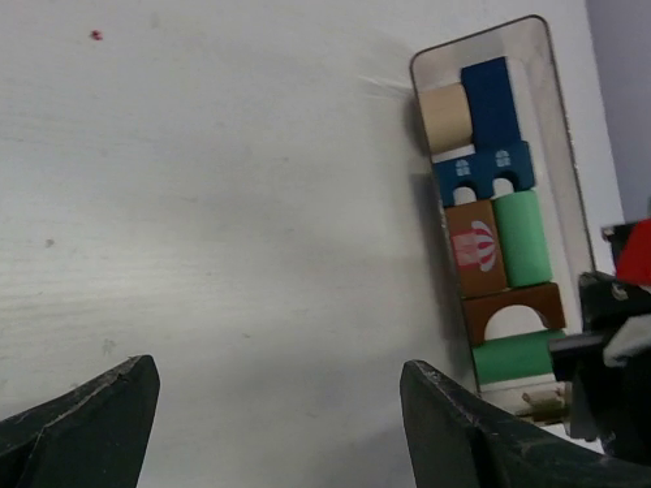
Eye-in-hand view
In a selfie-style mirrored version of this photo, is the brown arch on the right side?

No

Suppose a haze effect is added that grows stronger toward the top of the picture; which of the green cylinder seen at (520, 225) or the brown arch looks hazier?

The green cylinder

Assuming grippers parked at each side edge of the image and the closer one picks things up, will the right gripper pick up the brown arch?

Yes

